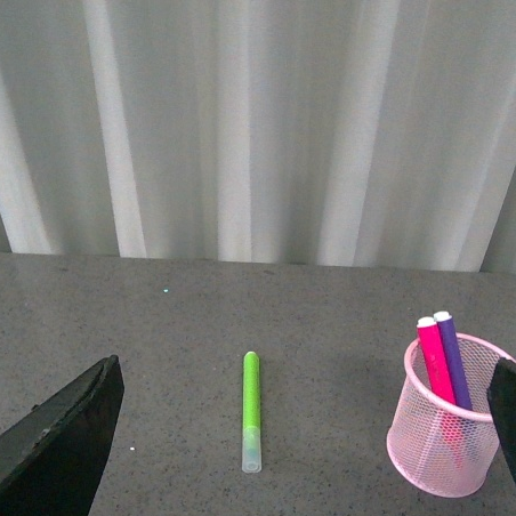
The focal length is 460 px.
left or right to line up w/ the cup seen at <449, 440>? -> right
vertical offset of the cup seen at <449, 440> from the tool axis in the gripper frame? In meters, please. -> down: 0.193 m
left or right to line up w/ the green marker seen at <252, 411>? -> left
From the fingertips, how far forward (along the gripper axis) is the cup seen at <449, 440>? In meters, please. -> approximately 0.147 m
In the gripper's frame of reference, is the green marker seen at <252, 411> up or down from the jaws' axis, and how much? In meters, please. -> down: 0.240 m
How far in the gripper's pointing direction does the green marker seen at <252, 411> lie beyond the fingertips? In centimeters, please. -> approximately 22.1 cm
